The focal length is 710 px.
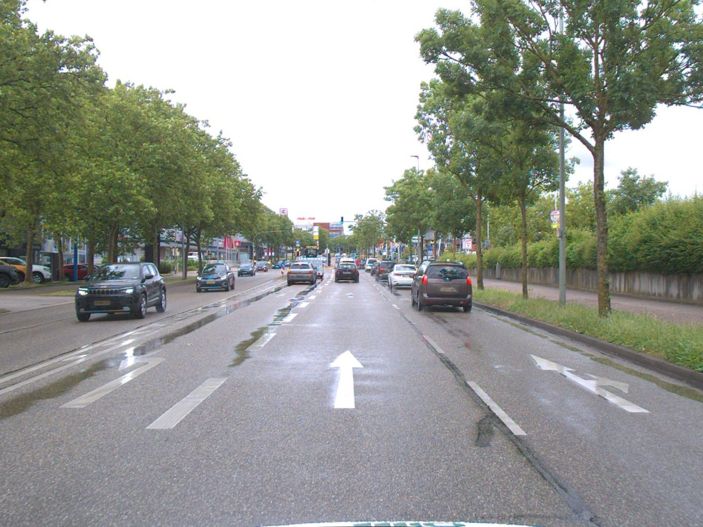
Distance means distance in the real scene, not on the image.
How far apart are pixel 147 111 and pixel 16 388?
34476 mm

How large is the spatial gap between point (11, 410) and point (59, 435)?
1581 millimetres

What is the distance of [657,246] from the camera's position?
25.0 meters

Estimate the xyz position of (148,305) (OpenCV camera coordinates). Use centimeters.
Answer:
(-579, 114, 2047)

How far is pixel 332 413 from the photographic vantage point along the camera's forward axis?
24.2ft

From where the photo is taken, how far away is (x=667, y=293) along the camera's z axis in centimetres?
2577

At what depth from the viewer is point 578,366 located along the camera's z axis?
1093 centimetres

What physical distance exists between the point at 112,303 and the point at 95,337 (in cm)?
454

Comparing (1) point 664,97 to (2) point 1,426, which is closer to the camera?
(2) point 1,426

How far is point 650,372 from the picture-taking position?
421 inches

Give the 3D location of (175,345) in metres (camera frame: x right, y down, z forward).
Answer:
(-3.24, 1.44, 13.21)

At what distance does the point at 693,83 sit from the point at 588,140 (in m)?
2.65

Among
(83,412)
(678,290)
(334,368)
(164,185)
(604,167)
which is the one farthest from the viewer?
(164,185)

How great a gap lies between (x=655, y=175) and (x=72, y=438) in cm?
3120

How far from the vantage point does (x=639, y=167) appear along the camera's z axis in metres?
31.9

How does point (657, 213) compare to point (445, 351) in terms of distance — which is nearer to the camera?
point (445, 351)

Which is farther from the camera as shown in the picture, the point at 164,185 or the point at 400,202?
the point at 400,202

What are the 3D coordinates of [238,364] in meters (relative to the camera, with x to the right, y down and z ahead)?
(-1.71, 1.46, 10.84)

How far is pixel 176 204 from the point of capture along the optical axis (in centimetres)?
4392

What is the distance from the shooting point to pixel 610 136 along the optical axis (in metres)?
16.3

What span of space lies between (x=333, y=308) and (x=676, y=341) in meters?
14.0

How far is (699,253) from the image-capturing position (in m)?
22.3

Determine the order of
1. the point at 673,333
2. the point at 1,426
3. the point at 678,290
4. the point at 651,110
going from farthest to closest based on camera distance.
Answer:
the point at 678,290
the point at 651,110
the point at 673,333
the point at 1,426
